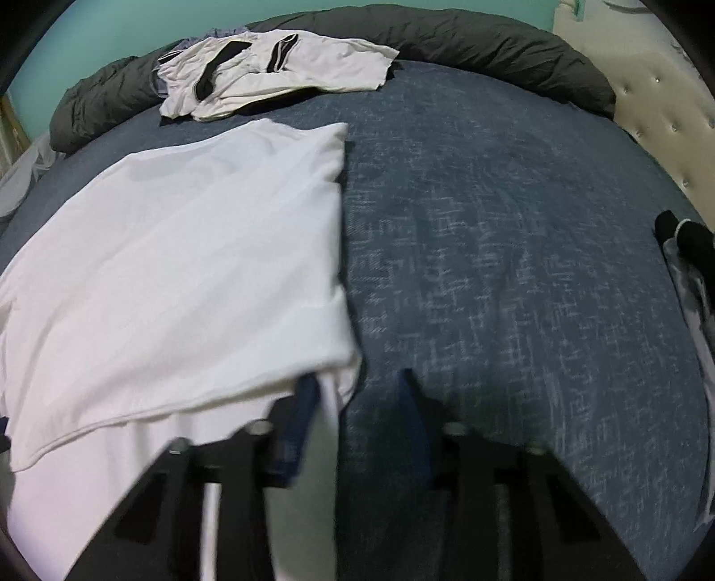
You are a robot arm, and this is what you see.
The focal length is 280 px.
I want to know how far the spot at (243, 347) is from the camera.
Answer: Somewhere near 12.1 cm.
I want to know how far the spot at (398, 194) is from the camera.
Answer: Somewhere near 18.2 cm.
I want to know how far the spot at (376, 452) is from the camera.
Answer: Somewhere near 10.9 cm.
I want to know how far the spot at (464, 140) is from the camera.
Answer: Somewhere near 23.3 cm.
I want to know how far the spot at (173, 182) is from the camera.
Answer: Somewhere near 20.0 cm.
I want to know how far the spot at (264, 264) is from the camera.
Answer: Somewhere near 14.1 cm.
